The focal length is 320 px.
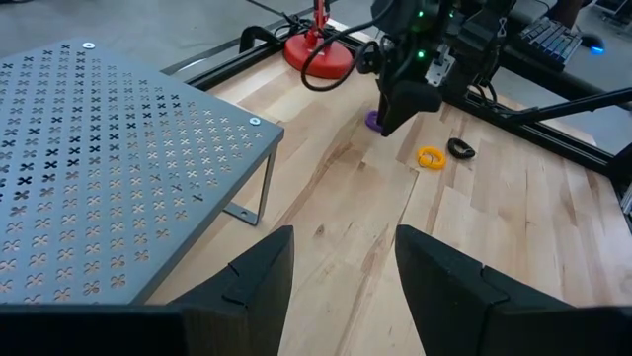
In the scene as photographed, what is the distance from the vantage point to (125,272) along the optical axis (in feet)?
0.524

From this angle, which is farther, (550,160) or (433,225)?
(550,160)

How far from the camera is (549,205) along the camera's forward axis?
52.8 centimetres

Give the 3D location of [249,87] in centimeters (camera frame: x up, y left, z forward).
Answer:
(16.1, 12.0, 55.2)

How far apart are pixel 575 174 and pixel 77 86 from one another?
787mm

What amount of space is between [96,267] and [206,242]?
0.571 ft

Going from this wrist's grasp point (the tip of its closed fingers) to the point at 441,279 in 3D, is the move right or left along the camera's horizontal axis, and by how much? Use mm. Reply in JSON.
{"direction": "right", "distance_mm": 19}

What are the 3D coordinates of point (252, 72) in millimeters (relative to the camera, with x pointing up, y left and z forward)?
(200, 123, 589)

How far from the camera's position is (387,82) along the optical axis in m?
0.454

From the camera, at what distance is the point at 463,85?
2.231ft

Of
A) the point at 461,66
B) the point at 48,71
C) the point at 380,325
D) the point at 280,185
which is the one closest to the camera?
the point at 48,71

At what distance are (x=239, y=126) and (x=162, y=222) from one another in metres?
0.105

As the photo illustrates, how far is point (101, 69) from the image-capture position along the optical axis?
26.4 cm

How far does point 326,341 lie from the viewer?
29.1 centimetres

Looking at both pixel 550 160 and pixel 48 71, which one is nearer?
pixel 48 71

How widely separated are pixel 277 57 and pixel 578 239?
613mm

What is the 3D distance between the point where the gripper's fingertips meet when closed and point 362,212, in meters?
0.310

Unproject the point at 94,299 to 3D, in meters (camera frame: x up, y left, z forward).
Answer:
(-0.055, 0.105, 0.148)

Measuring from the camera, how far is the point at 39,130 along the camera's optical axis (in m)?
0.207

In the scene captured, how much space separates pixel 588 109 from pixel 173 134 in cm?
72.6

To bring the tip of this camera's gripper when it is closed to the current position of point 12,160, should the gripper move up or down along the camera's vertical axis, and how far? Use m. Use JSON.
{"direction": "up", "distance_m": 0.031}

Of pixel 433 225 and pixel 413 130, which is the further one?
pixel 413 130

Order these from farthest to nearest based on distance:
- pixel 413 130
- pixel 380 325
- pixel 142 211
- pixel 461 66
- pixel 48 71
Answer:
pixel 461 66 > pixel 413 130 > pixel 380 325 > pixel 48 71 > pixel 142 211

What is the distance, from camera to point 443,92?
70.3 cm

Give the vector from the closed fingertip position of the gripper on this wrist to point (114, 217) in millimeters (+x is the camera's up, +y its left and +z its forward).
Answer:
(-1, 126, 70)

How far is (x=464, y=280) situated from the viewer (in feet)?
0.224

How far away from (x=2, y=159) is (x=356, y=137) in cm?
42.5
